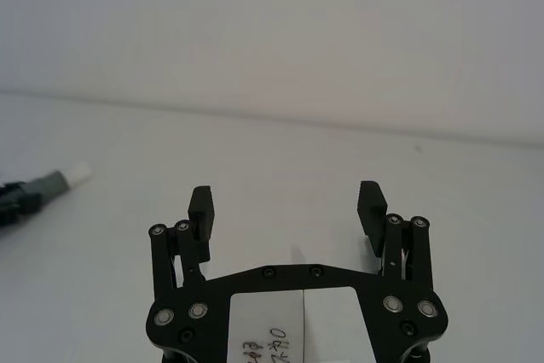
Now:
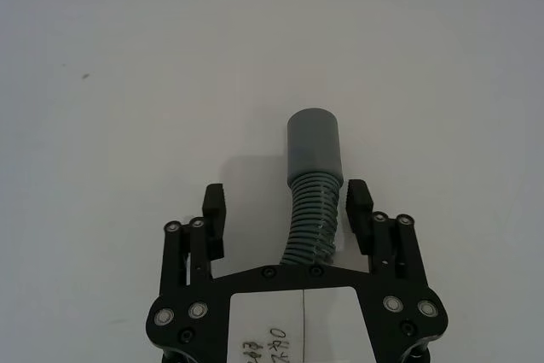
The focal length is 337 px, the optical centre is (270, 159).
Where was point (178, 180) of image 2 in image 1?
hidden
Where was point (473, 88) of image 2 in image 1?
[493, 241]
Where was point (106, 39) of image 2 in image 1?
[238, 177]
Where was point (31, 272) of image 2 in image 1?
hidden
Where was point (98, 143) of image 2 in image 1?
[238, 247]
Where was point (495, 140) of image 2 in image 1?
[515, 278]
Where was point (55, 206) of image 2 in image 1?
hidden
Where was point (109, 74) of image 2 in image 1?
[243, 201]
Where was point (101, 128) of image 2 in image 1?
[239, 237]
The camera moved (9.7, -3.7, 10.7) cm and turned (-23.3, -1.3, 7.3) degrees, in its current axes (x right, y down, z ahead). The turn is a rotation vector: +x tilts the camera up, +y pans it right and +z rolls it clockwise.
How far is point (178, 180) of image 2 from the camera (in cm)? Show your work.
Match in image 1: hidden, so can't triangulate
Depth ≈ 21.2 cm
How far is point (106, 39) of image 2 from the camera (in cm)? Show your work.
Match in image 1: (238, 177)
Lens distortion: small
Without the rotation = (238, 177) rotated by (23.3, 1.3, -7.3) degrees = (238, 39)
Parallax in x = 238 − 106 = 132 px
Pixels from centre = 238 − 270 = -32 px
Depth = (focal length × move right − pixels from centre × move ahead) / parallax = (337 × 9.7 − (-32) × 10.7) / 132 = (3268.9 − (-342.4)) / 132 = 3611.3 / 132 = 27.4 cm
